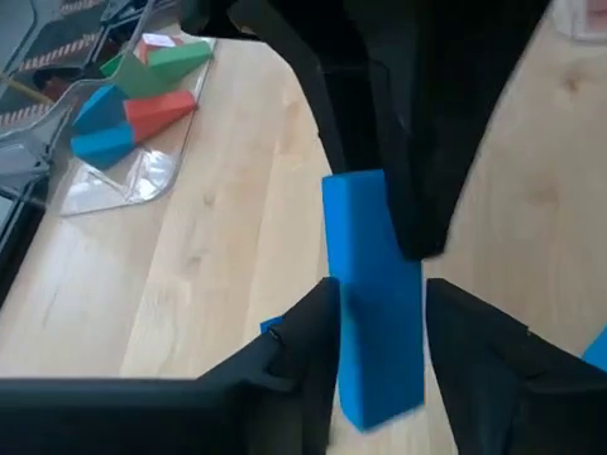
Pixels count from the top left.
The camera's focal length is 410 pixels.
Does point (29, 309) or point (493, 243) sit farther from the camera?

Point (29, 309).

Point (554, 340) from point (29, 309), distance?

Approximately 0.394 metres.

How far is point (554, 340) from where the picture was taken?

Approximately 0.181 metres.

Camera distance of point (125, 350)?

Approximately 0.296 metres.

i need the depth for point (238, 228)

Approximately 0.304 metres.

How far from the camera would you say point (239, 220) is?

Approximately 0.308 metres.

